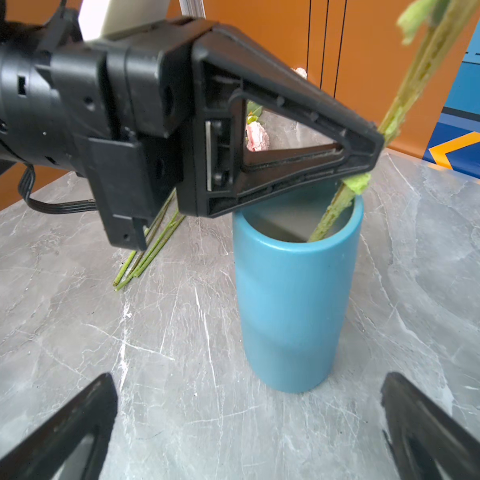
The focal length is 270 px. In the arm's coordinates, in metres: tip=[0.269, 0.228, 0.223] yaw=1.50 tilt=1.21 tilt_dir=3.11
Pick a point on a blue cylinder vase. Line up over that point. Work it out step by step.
Blue cylinder vase: at (294, 275)
Where the gripper would land: (271, 454)
Gap right in the image ~ 0.023 m
Gap up in the image ~ 0.051 m
Image right, in the arm's axes = (cos(yaw), sin(yaw)) = (cos(1.50), sin(1.50)) = (0.071, 0.997)
Image up, in the arm's axes = (-sin(yaw), cos(yaw)) = (-0.997, 0.071)
Move = gap right * image right + gap up * image up = 0.023 * (0.071, 0.997) + 0.051 * (-0.997, 0.071) = (-0.049, 0.027) m
Target = tip + move = (0.269, 0.228) + (-0.049, 0.027) = (0.220, 0.255) m
Distance to move = sqrt((-0.049)**2 + 0.027**2) = 0.056 m
Already lined up (within 0.02 m)? 0.056 >= 0.02, so no
